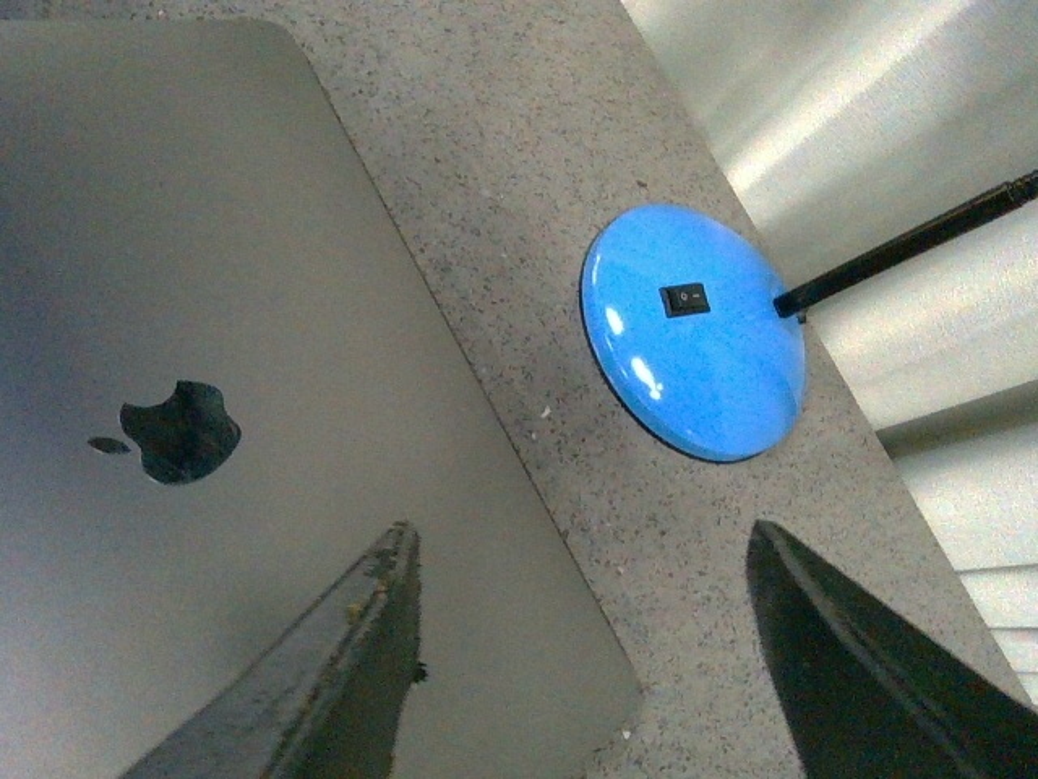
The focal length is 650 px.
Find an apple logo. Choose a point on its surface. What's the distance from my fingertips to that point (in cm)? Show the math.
Where the fingertips would meet: pixel (570, 542), depth: about 10.0 cm
Apple logo: pixel (185, 437), depth: about 19.6 cm
Forward = object depth - fingertip depth = 19.6 - 10.0 = 9.6 cm
Right of the fingertips: about -11.0 cm
Down from the fingertips: about -1.0 cm
Distance = sqrt(forward^2 + right^2 + down^2) = sqrt(9.6^2 + (-11.0)^2 + (-1.0)^2) = 14.6 cm
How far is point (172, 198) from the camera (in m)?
0.221
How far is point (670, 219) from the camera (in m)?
0.336
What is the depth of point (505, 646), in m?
0.220
